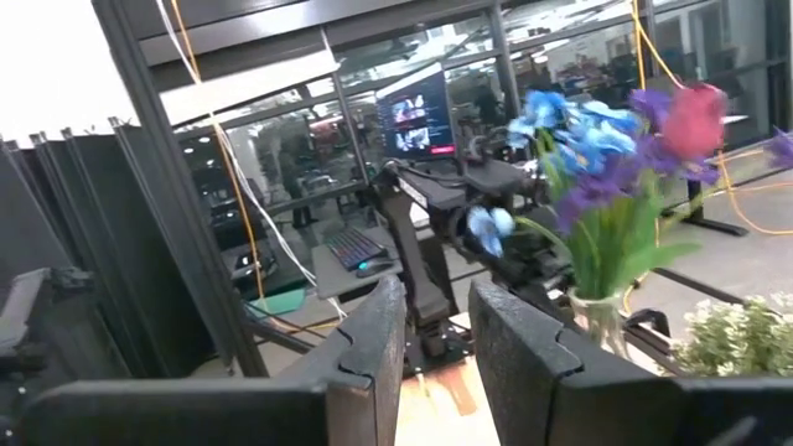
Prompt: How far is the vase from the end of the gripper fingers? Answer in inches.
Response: 13.4 in

